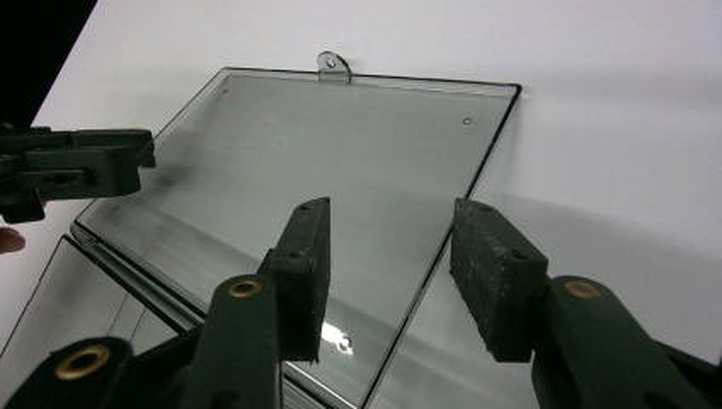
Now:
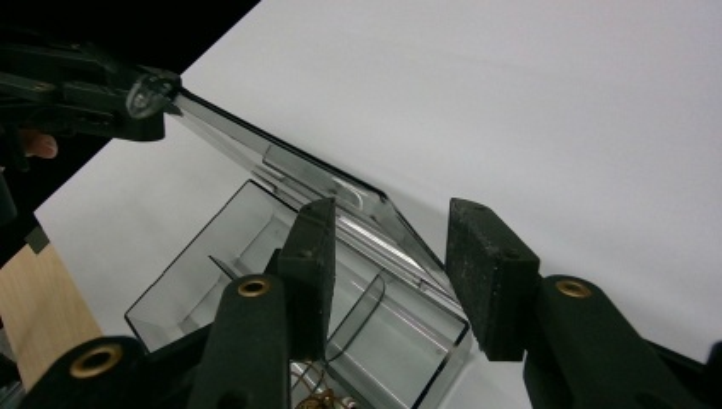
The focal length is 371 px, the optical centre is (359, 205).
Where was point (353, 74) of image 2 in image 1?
[209, 34]
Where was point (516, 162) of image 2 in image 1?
[425, 92]
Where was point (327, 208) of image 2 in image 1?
on the gripper
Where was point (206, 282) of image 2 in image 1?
hidden
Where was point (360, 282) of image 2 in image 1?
hidden
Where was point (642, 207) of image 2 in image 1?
[639, 108]
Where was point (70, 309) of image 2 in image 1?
out of view
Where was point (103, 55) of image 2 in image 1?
moved
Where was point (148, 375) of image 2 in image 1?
on the gripper
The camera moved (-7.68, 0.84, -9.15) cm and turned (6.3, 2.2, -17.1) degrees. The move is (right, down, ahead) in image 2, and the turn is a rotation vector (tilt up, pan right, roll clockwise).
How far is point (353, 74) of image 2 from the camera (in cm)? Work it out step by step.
In image 1: (209, 34)
Lens distortion: small
Without the rotation = (209, 34) rotated by (-6.3, -2.2, 17.1) degrees = (250, 42)
Parallax in x = 250 − 353 = -103 px
Pixels from centre = 250 − 359 = -109 px
Depth = (focal length × move right − pixels from centre × move ahead) ÷ parallax = (371 × (-7.68) − (-109) × (-9.15)) ÷ (-103) = (-2849.28 − 997.35) ÷ (-103) = -3846.63 ÷ (-103) = 37.3 cm
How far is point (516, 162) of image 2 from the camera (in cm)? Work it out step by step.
In image 1: (425, 92)
Lens distortion: small
Without the rotation = (425, 92) rotated by (-6.3, -2.2, 17.1) degrees = (433, 157)
Parallax in x = 433 − 516 = -83 px
Pixels from centre = 433 − 359 = 74 px
Depth = (focal length × move right − pixels from centre × move ahead) ÷ parallax = (371 × (-7.68) − 74 × (-9.15)) ÷ (-83) = (-2849.28 − (-677.1)) ÷ (-83) = -2172.18 ÷ (-83) = 26.2 cm
